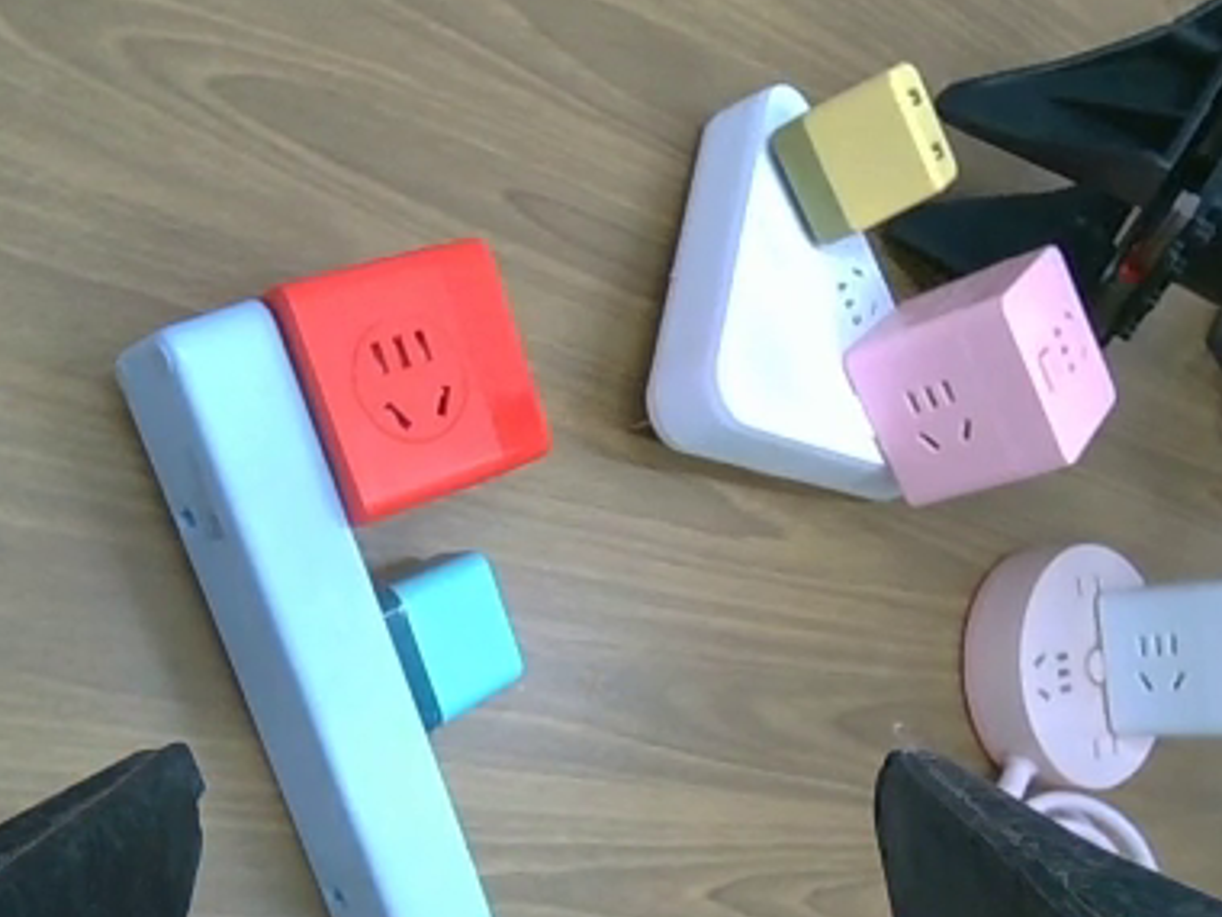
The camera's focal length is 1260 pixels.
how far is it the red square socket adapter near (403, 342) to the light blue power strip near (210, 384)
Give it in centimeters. 5 centimetres
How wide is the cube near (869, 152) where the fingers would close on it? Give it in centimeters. 5 centimetres
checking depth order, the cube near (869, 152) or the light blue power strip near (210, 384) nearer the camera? the light blue power strip
